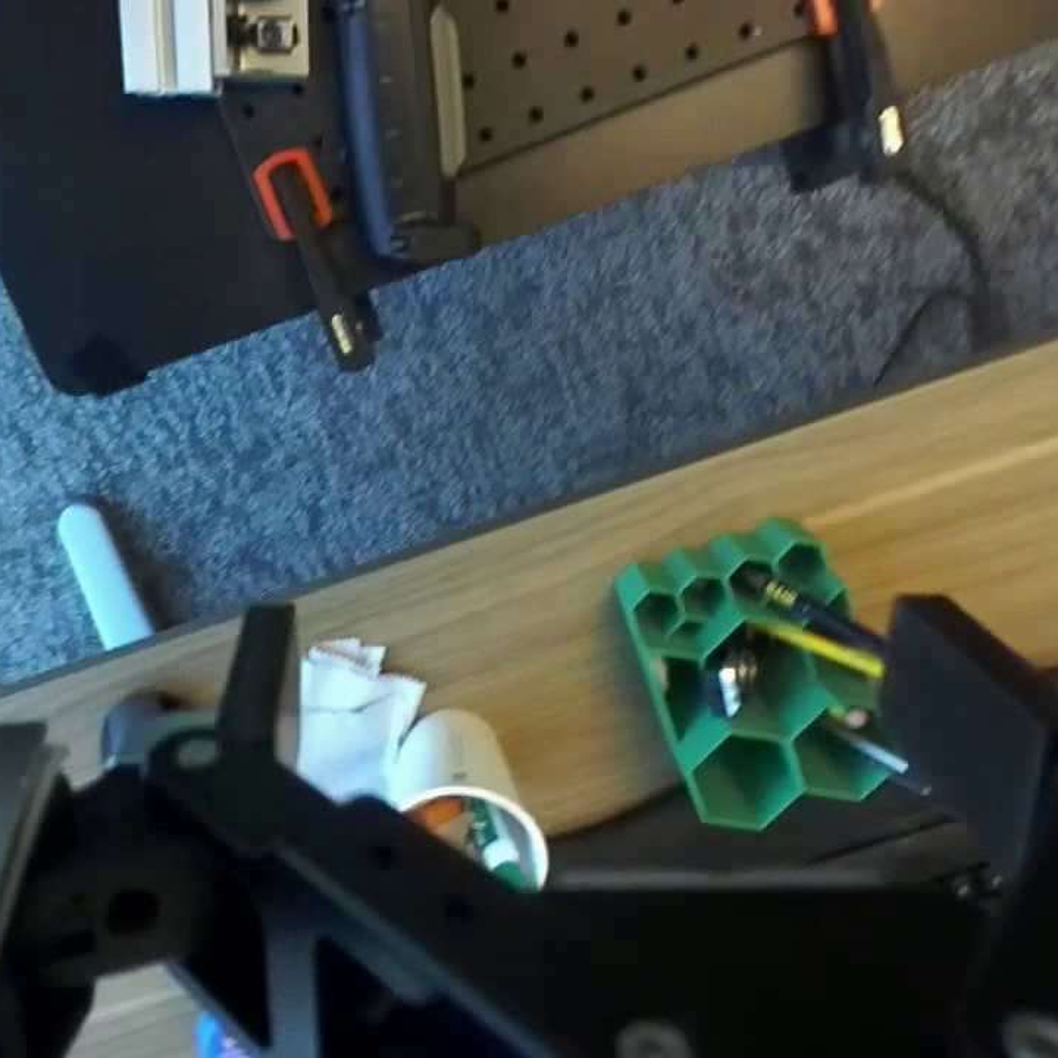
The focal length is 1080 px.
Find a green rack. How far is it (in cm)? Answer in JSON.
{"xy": [758, 758], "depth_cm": 58.3}
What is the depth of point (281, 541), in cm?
140.2
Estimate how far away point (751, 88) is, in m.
0.51
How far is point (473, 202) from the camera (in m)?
0.53
